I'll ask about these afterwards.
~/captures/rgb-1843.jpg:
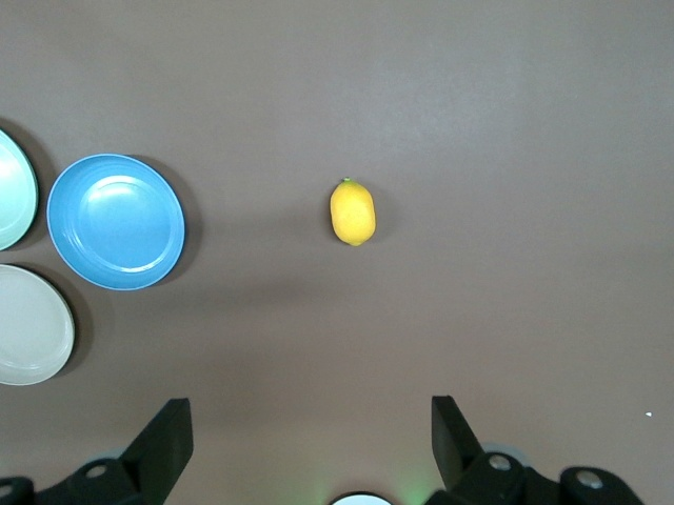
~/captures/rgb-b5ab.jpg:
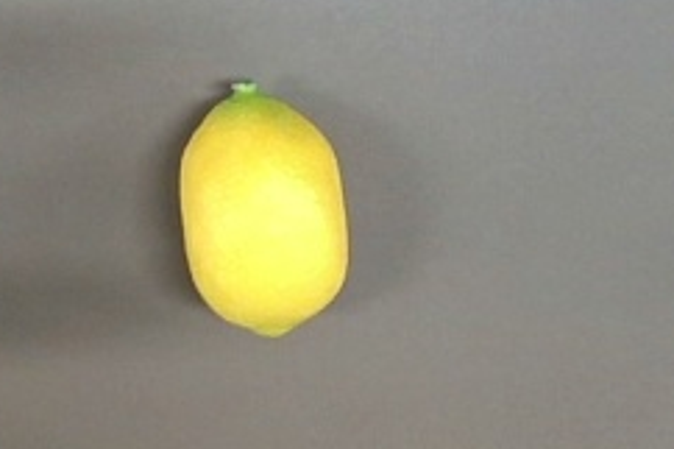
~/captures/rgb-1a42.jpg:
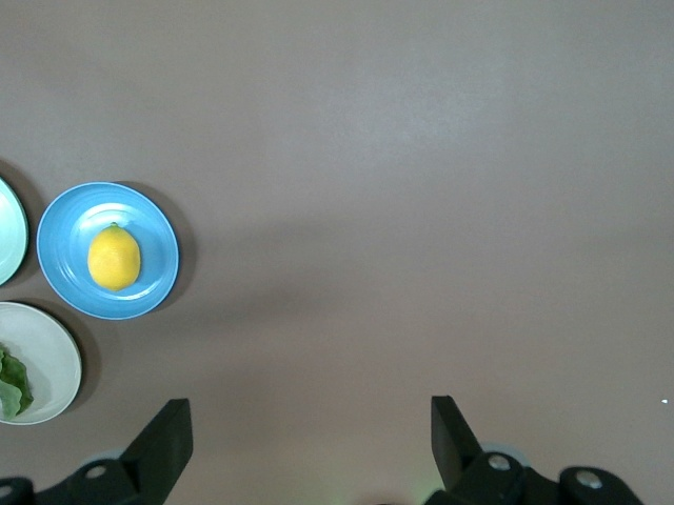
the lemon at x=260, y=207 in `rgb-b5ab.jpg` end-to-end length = 3.7 inches.
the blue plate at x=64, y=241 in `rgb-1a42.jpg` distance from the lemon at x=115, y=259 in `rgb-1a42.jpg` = 4.1 inches.
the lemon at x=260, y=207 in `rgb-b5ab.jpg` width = 2.4 inches.
